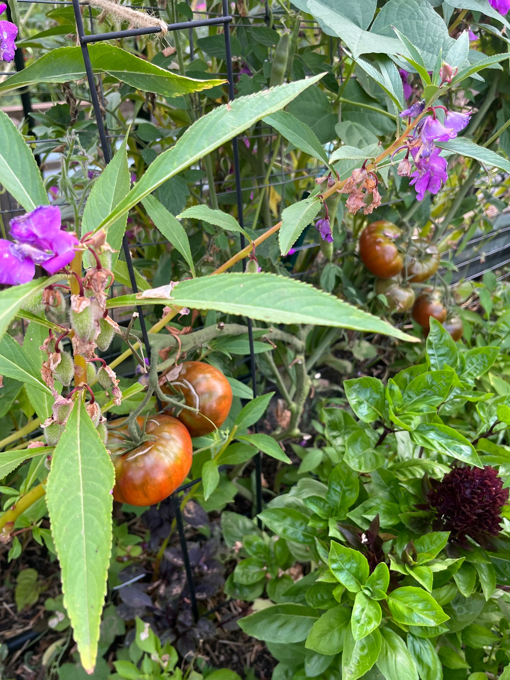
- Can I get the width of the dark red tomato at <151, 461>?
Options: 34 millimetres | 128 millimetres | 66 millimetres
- 66 millimetres
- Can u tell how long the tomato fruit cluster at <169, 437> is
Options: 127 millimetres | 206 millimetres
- 127 millimetres
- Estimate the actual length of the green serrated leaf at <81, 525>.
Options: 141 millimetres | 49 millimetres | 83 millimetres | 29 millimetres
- 141 millimetres
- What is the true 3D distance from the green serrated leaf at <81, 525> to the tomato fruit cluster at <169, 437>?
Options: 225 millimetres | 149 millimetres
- 149 millimetres
